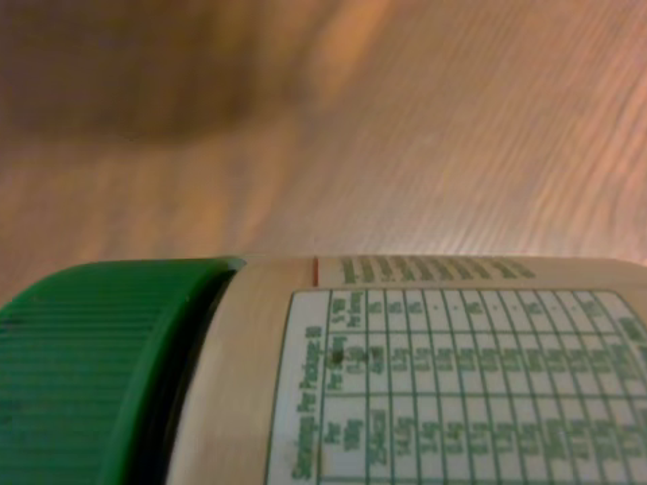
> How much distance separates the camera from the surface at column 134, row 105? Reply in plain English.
6.6 in.
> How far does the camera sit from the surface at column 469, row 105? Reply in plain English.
7.3 in from the camera.
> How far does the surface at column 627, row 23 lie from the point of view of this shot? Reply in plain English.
Roughly 7.4 in from the viewpoint.
